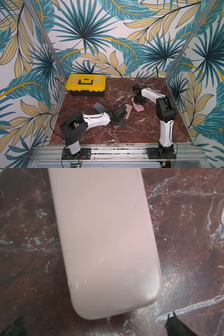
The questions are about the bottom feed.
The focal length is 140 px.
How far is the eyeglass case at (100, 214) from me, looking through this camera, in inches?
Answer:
4.0in
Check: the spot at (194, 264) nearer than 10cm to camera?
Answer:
no
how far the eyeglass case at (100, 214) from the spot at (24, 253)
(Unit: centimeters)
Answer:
7.7cm
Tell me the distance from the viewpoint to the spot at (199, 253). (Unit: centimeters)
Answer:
14.9cm
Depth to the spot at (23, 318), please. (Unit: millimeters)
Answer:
121mm
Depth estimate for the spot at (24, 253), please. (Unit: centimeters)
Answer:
12.0cm
